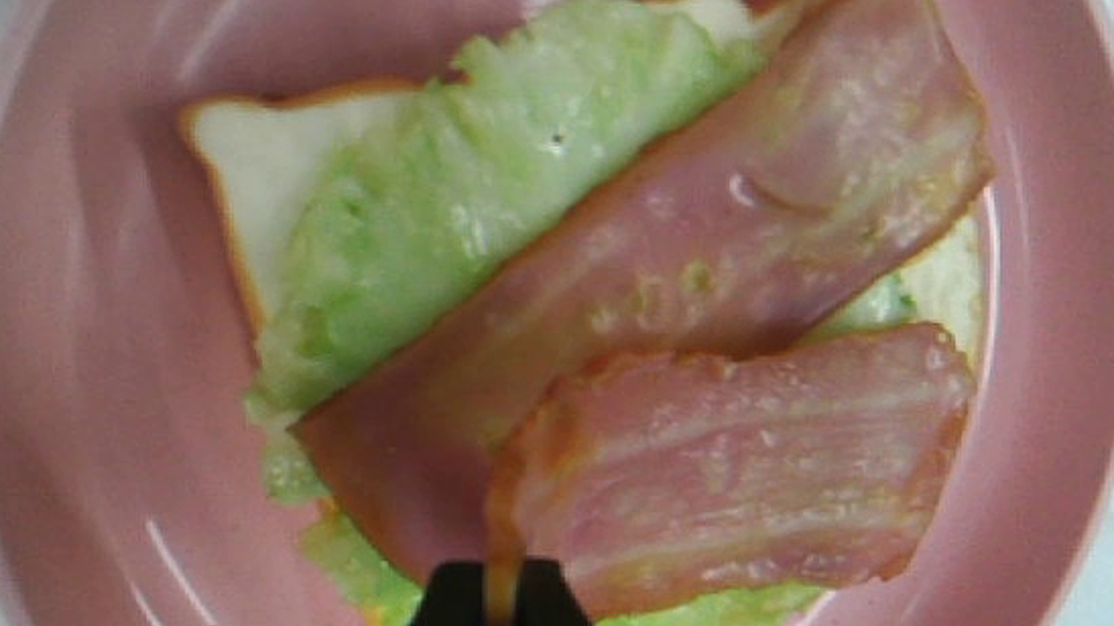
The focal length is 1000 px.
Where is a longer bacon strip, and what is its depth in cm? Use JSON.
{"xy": [753, 220], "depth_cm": 16.1}
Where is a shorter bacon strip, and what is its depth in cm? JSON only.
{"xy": [677, 476], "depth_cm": 15.2}
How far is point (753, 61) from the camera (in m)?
0.160
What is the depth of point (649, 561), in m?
0.154
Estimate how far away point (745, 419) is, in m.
0.157
